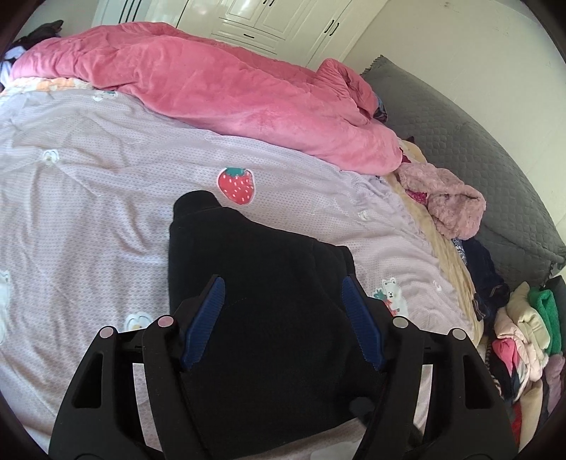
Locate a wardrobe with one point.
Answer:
[276, 25]

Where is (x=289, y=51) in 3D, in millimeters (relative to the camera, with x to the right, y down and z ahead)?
(75, -2009, 1924)

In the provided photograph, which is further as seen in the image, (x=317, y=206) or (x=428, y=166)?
(x=428, y=166)

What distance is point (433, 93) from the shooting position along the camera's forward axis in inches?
44.22

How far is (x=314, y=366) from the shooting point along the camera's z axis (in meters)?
0.16

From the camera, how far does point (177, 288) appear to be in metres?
0.16

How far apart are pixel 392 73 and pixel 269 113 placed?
1785 millimetres

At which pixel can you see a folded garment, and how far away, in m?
(255, 283), 0.191 m

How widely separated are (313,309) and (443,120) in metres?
1.55

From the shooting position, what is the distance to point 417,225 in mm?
583

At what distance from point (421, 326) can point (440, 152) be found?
1221 mm

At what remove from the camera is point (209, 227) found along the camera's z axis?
7.98 inches

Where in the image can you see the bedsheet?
(88,212)

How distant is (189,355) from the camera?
2.49 inches

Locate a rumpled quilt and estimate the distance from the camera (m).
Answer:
[219, 92], 0.337 m

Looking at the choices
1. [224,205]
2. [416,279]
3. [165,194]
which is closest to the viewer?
[165,194]

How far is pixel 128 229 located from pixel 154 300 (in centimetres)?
8.7

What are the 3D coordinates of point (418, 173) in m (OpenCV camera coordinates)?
(0.578, -0.222, 0.781)

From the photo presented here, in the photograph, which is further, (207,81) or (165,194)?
(207,81)

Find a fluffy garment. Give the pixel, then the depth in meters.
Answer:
(449, 201), 0.751 meters

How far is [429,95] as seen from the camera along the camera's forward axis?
1.13m

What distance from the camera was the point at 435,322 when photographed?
0.35m
